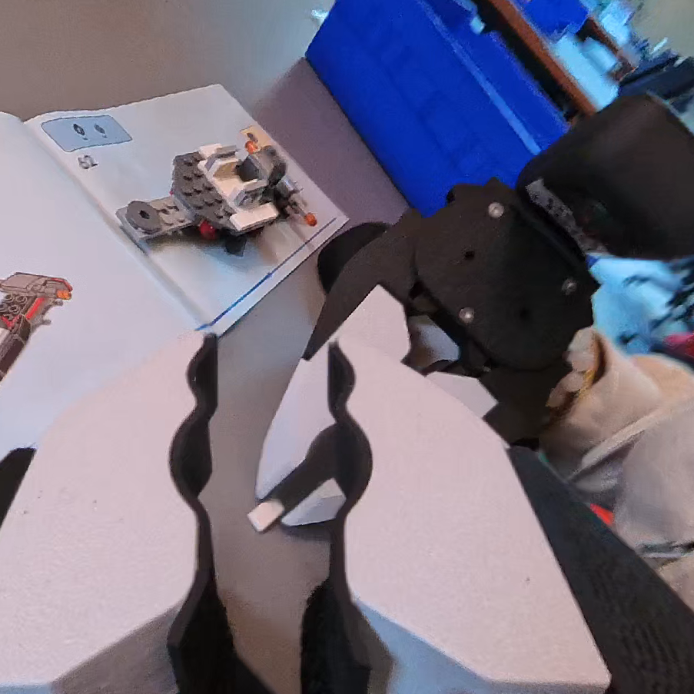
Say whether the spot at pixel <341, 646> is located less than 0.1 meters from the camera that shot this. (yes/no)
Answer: no
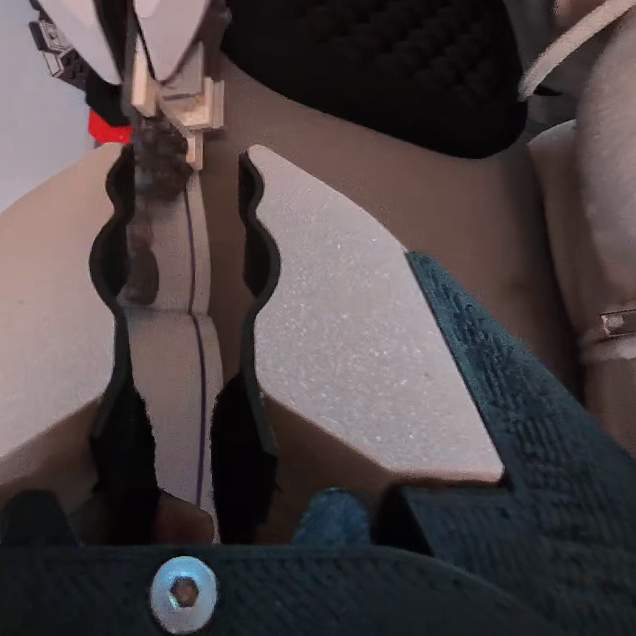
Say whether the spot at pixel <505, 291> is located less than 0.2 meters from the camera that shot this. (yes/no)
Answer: no
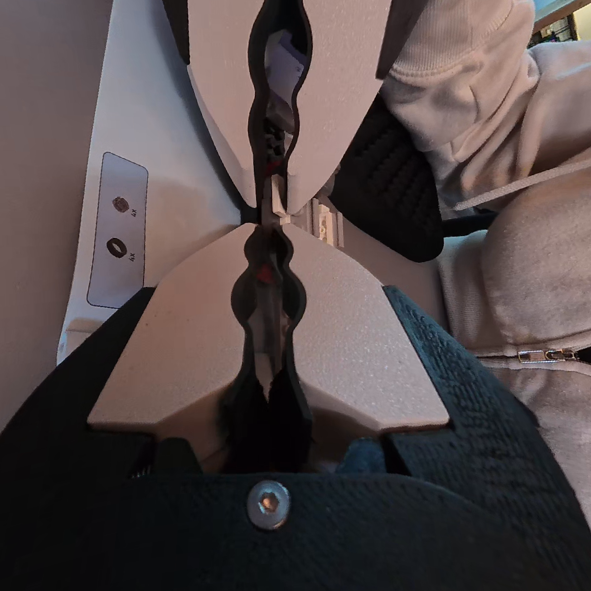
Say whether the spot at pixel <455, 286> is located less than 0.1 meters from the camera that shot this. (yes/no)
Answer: no
